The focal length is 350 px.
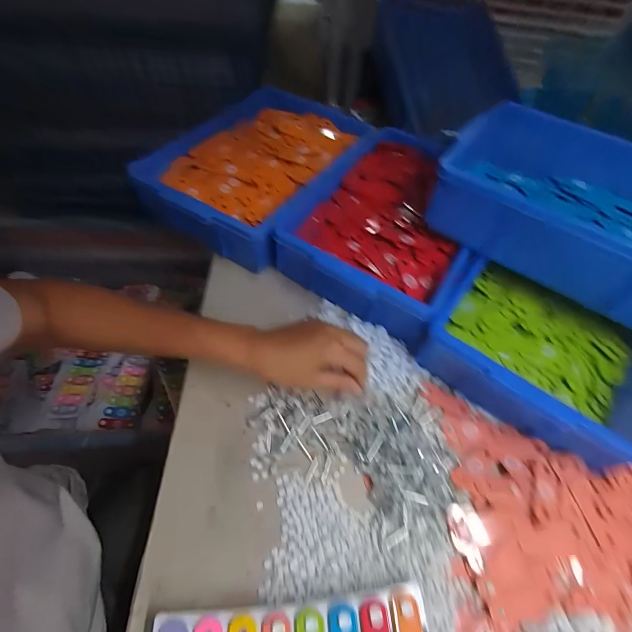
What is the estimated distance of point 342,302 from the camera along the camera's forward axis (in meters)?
0.512

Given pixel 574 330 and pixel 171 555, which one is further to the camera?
pixel 574 330

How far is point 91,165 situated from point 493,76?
118.7 centimetres

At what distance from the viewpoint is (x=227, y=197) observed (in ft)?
1.787

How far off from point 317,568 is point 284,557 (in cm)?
3.4

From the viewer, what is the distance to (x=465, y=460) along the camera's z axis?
0.405m

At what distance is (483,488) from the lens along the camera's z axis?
38.3cm

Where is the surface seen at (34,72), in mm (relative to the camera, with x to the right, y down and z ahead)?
(-675, -584, 837)

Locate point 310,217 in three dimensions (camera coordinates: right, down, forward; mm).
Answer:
(-9, -149, 528)

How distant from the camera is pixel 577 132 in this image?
19.04 inches

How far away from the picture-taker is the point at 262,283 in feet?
1.799

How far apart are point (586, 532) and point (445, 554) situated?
0.149 metres

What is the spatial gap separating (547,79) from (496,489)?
959mm

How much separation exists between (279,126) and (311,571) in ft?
2.068

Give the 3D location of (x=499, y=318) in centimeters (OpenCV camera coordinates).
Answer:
(24.8, 0.3, 47.1)

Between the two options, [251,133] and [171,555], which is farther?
[251,133]

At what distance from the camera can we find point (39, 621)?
291mm

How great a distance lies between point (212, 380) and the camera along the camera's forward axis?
1.394 ft

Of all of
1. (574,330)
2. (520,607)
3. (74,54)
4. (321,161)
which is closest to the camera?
(520,607)

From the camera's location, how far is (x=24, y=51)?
80.4 cm

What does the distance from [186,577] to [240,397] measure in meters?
0.179

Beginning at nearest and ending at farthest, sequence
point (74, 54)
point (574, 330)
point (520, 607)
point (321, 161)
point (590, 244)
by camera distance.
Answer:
point (520, 607) < point (590, 244) < point (574, 330) < point (321, 161) < point (74, 54)
